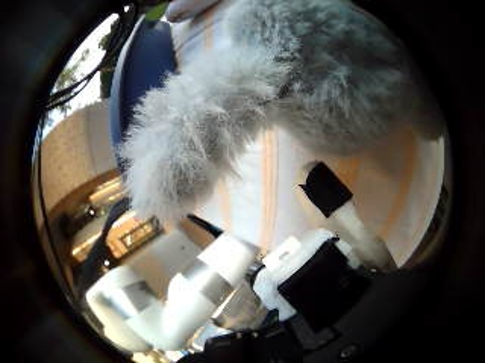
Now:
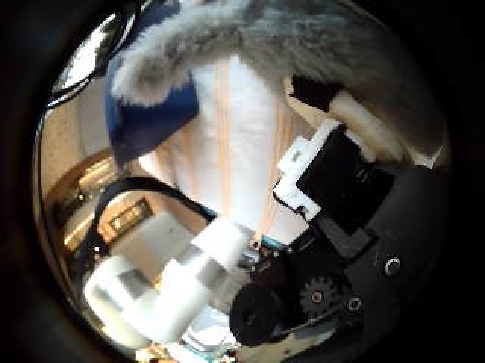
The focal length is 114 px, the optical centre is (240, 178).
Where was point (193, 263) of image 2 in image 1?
[198, 278]
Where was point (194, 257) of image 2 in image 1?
[200, 272]
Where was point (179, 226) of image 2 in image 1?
[191, 243]
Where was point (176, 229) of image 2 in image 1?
[188, 246]
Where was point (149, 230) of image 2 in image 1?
[161, 247]
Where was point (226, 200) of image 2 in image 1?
[228, 216]
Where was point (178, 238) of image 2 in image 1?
[189, 254]
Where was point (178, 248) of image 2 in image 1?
[189, 265]
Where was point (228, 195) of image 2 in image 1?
[229, 212]
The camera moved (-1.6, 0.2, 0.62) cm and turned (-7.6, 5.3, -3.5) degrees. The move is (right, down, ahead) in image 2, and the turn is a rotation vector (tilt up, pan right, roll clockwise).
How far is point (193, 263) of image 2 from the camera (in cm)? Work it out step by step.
Match in image 1: (198, 278)
Lens distortion: too large to triangulate
Depth by eye: about 14.2 cm
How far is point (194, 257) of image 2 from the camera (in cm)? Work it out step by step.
Match in image 1: (200, 272)
Lens distortion: too large to triangulate
Depth by eye: about 15.1 cm
